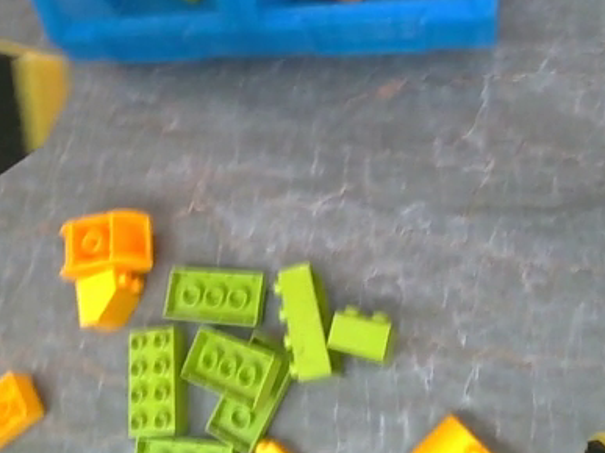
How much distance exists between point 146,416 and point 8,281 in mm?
166

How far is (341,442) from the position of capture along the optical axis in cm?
34.9

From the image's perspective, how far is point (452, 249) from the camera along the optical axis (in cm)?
36.5

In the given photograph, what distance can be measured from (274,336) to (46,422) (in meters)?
0.171

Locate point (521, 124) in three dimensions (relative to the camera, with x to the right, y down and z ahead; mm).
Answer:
(132, -62, 377)

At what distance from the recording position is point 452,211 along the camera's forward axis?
0.372 m

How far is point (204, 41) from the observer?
0.406 meters

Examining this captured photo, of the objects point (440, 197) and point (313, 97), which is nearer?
point (440, 197)

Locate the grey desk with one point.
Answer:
[576, 221]

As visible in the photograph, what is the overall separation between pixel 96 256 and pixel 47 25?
171mm

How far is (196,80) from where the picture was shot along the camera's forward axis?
45.2 centimetres

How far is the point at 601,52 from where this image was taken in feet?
1.236

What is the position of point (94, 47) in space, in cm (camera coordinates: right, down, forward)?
(-15.0, -12.9, 43.1)

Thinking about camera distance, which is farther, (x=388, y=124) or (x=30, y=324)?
(x=30, y=324)

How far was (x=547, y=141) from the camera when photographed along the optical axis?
1.211 feet

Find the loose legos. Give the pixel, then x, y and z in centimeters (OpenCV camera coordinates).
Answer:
(218,369), at (-5.0, 8.5, 36.0)

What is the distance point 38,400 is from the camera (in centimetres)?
40.4

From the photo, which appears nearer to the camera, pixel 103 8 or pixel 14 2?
pixel 103 8

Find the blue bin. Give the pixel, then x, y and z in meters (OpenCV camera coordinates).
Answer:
[280,25], at (-0.014, -0.124, 0.379)

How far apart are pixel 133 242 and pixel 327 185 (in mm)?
131
